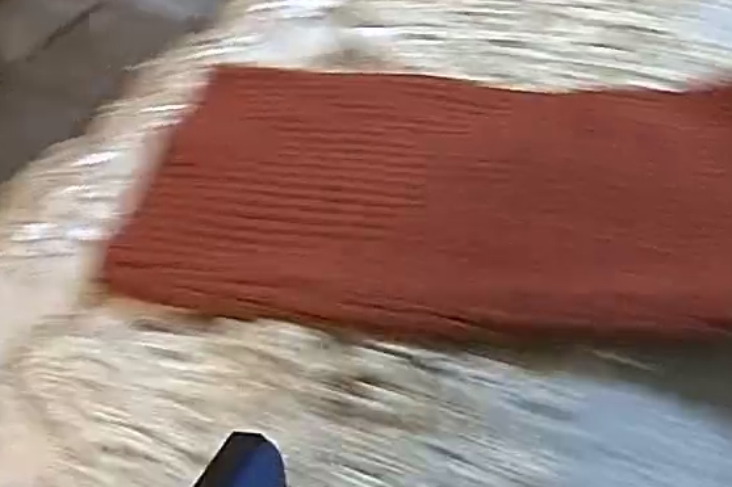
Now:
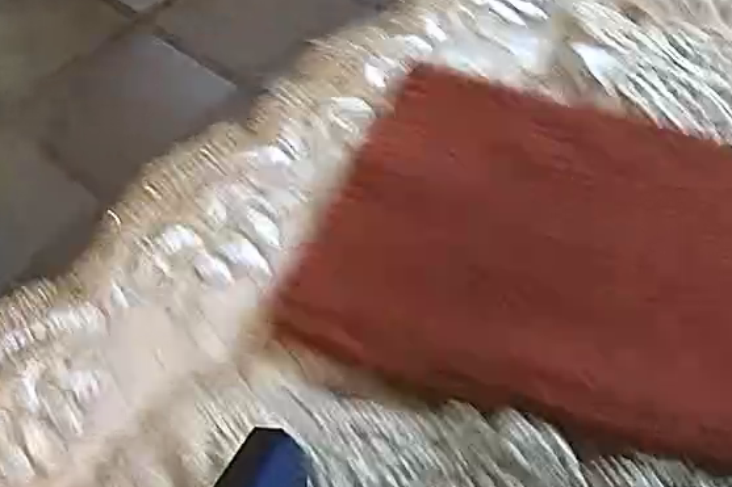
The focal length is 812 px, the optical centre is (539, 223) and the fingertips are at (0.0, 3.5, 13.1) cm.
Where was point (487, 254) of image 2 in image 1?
[267, 202]
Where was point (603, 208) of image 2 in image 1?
[365, 152]
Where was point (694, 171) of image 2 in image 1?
[446, 110]
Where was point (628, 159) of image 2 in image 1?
[389, 111]
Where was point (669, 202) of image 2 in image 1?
[419, 138]
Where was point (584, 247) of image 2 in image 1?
[347, 184]
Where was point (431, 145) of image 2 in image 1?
[224, 127]
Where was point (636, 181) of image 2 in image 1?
[392, 126]
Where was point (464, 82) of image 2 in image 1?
[254, 74]
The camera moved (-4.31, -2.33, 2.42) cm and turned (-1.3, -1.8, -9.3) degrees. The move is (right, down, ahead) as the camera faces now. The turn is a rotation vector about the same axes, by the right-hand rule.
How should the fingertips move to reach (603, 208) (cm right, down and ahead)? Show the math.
In image 1: (365, 152)
Lens distortion: small
With the camera's turn undone = (365, 152) rotated by (1.3, 1.8, 9.3) degrees = (406, 109)
Parallax in x = 406 - 603 = -197 px
Pixels from centre = 406 - 539 = -133 px
Depth = (focal length * move right - pixels from centre * move ahead) / parallax = (812 * (-4.31) - (-133) * 2.42) / (-197) = (-3499.72 - (-321.86)) / (-197) = -3177.86 / (-197) = 16.1 cm
Right of the camera = (x - centre x) * depth / focal length = (603 - 539) * 16.1 / 812 = 1.3 cm
Down from the camera = (y - centre y) * depth / focal length = (208 - 223) * 16.1 / 812 = -0.3 cm
From the fingertips = (right, down, depth) - fingertips = (1.3, -0.3, 16.1) - (0.0, 3.5, 13.1) = (1.3, -3.8, 3.0) cm
Is that point where the fingertips would close? no
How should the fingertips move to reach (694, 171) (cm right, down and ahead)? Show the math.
In image 1: (446, 110)
Lens distortion: small
With the camera's turn undone = (446, 110) rotated by (1.3, 1.8, 9.3) degrees = (492, 80)
Parallax in x = 492 - 694 = -202 px
Pixels from centre = 492 - 539 = -47 px
Depth = (focal length * move right - pixels from centre * move ahead) / parallax = (812 * (-4.31) - (-47) * 2.42) / (-202) = (-3499.72 - (-113.74)) / (-202) = -3385.98 / (-202) = 16.8 cm
Right of the camera = (x - centre x) * depth / focal length = (694 - 539) * 16.8 / 812 = 3.2 cm
Down from the camera = (y - centre y) * depth / focal length = (171 - 223) * 16.8 / 812 = -1.1 cm
From the fingertips = (right, down, depth) - fingertips = (3.2, -1.1, 16.8) - (0.0, 3.5, 13.1) = (3.2, -4.6, 3.7) cm
Is that point where the fingertips would close? no
